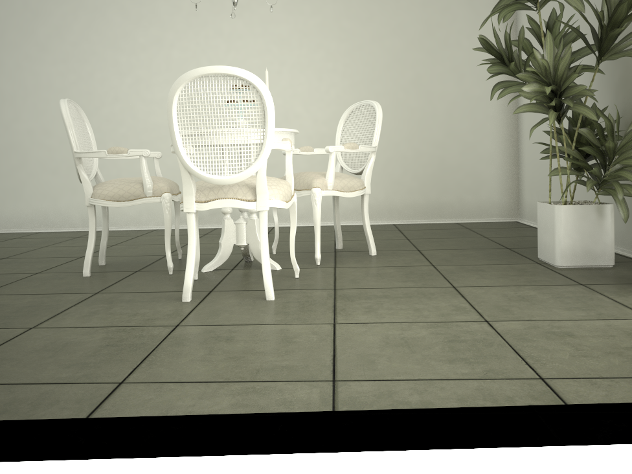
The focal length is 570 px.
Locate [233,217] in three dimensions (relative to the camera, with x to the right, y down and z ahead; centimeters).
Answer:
(-84, -20, 584)

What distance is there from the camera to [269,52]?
5614 millimetres

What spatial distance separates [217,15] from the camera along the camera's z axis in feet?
18.3

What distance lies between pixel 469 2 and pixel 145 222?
395 cm

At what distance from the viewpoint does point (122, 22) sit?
5625mm

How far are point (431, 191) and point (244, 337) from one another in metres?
3.98

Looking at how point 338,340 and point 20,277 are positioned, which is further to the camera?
point 20,277

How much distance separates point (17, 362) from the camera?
6.24ft

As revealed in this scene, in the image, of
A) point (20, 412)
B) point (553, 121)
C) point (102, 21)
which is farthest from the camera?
point (102, 21)

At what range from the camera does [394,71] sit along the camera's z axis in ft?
18.3

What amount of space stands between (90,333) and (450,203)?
4.22m

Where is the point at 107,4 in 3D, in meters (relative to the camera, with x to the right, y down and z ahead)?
(-2.12, -2.35, 5.61)

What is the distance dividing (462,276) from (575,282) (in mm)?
548

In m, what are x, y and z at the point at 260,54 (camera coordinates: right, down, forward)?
(-0.56, -1.83, 5.62)

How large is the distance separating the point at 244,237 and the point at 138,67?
312cm

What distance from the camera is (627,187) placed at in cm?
313

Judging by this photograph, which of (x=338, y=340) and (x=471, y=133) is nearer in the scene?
(x=338, y=340)

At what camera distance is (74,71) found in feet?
18.7

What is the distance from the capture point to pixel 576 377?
1655 millimetres

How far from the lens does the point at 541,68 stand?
9.92ft

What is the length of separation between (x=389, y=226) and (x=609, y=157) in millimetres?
2551

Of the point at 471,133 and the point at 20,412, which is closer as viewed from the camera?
the point at 20,412

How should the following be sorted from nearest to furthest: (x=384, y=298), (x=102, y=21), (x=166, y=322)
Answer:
(x=166, y=322)
(x=384, y=298)
(x=102, y=21)
